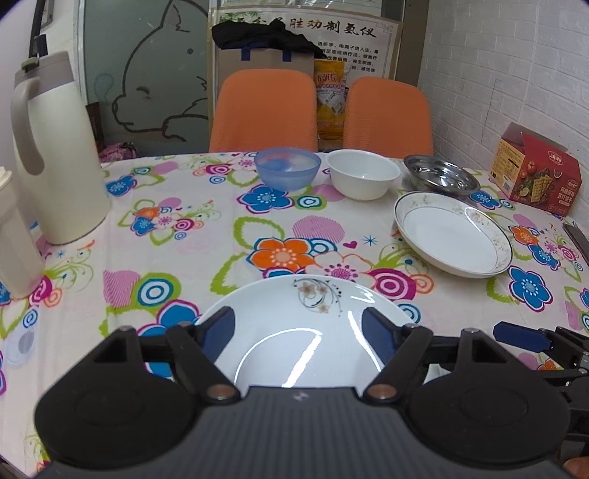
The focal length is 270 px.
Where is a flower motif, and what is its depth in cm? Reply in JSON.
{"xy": [289, 255], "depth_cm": 29.6}
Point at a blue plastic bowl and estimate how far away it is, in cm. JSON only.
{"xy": [283, 163], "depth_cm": 43.4}
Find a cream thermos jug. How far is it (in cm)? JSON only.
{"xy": [76, 193], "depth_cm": 26.0}
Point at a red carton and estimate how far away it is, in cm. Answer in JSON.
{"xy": [532, 168], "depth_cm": 41.6}
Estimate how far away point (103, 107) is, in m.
1.132
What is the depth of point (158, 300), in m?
0.231
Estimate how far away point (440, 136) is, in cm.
108.3
